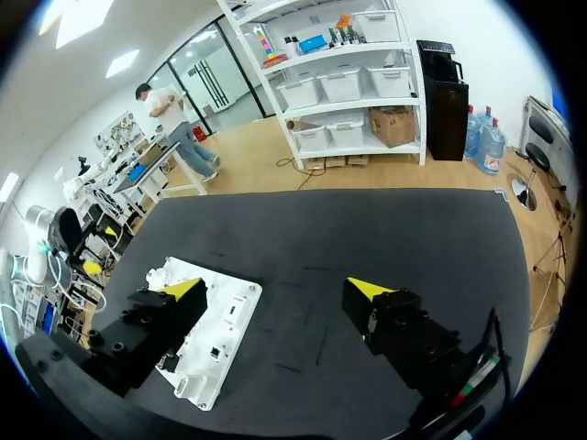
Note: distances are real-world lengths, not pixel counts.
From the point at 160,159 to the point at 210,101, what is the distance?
2.26m

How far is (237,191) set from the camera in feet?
6.10

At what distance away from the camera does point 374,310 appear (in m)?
0.07

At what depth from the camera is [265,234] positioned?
0.38 m

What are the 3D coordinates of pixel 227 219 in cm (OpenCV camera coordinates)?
(-13.6, 1.1, 46.4)

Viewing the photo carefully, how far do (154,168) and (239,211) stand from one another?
152.6cm

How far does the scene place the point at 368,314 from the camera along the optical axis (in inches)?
2.97

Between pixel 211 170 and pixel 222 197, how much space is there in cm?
182.0

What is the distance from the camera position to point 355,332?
0.21 metres

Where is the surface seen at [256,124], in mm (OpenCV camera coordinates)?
(-463, -1566, 3070)

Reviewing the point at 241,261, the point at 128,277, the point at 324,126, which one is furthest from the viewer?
the point at 324,126

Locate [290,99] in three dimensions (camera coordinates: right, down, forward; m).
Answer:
(0.052, -0.866, 1.271)

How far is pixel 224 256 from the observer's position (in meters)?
0.39

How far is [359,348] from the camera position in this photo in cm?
18.8

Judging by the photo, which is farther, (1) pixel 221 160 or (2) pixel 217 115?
(2) pixel 217 115

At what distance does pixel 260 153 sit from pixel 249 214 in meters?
1.93

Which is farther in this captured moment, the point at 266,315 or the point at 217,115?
the point at 217,115

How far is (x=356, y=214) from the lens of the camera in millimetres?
331

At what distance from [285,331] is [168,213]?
0.61m

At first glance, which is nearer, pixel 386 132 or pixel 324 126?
pixel 386 132

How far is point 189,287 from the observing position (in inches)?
3.44

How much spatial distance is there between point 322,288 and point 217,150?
3076mm

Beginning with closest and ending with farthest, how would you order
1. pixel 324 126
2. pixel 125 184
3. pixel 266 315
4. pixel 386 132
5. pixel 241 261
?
1. pixel 266 315
2. pixel 241 261
3. pixel 386 132
4. pixel 324 126
5. pixel 125 184
